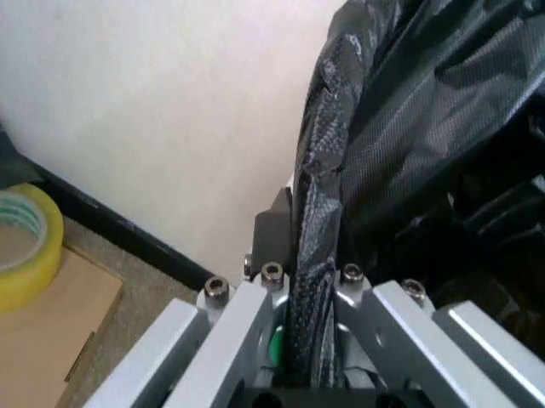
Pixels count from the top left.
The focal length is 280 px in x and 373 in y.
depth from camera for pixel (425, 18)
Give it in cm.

12.8 cm

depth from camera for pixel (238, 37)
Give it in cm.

31.3 cm

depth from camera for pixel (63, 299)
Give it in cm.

34.1 cm

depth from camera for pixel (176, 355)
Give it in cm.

7.0 cm

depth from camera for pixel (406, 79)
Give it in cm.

14.1 cm

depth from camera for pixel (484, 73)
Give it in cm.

14.4 cm

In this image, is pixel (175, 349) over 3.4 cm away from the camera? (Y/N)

Y

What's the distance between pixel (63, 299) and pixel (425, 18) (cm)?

42.2 cm

